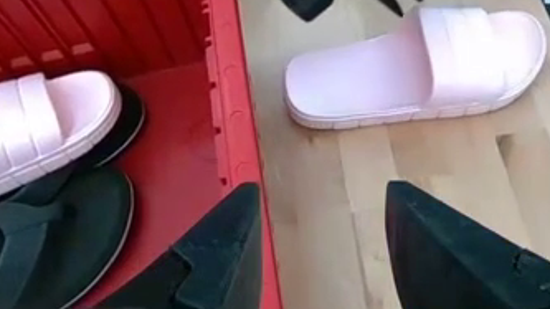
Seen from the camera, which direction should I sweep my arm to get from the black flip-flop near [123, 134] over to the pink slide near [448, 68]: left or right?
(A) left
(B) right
(B) right
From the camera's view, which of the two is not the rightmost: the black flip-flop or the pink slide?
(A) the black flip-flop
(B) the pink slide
(A) the black flip-flop
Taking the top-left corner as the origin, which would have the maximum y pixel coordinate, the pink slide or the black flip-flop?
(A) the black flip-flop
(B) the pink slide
(A) the black flip-flop
